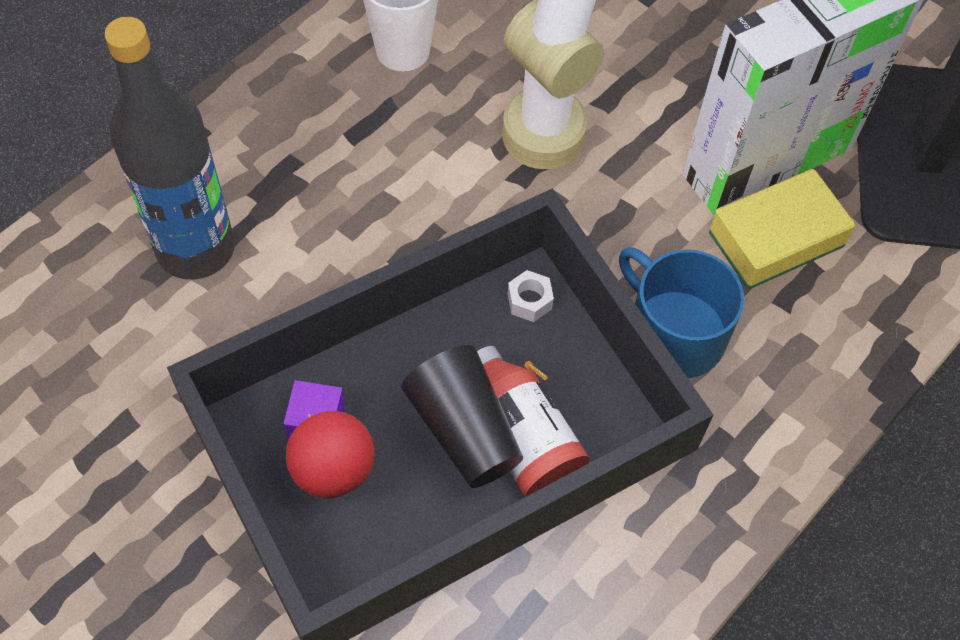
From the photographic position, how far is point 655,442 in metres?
1.037

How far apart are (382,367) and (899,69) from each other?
2.079 ft

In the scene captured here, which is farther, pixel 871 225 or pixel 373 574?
pixel 871 225

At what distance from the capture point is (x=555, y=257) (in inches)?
46.77

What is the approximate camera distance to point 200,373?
106.7cm

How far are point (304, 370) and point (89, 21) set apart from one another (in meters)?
1.380

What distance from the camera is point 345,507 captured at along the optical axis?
107.8 cm

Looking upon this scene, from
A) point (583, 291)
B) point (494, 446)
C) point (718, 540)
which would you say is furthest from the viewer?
point (583, 291)

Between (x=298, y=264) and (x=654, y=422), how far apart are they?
0.366 meters

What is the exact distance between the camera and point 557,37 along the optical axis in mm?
1113

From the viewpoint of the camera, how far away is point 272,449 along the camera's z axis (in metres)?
1.102

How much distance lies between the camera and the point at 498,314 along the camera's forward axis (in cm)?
117.2

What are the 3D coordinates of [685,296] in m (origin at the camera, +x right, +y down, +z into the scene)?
(0.194, -0.022, 1.186)

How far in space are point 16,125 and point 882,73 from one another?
5.020 ft

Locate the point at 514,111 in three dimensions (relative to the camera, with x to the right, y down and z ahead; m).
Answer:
(0.034, -0.206, 1.246)

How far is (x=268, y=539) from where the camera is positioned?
98.9 centimetres

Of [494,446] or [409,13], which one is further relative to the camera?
[409,13]
